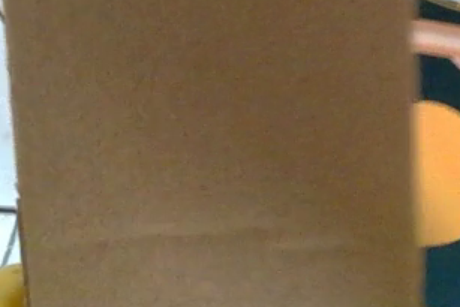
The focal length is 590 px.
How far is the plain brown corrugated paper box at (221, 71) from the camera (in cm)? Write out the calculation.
Real size ≈ 5.3 cm
Opposite edges: (11, 75), (411, 69)
Size in pixels = sqrt((411 - 11)^2 + (75 - 69)^2) = 400 px
Distance = focal length * real size / size in pixels = 590 * 5.3 / 400 = 7.8 cm
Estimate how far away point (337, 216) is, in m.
0.08
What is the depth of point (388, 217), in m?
0.08
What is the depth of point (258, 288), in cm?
8.3
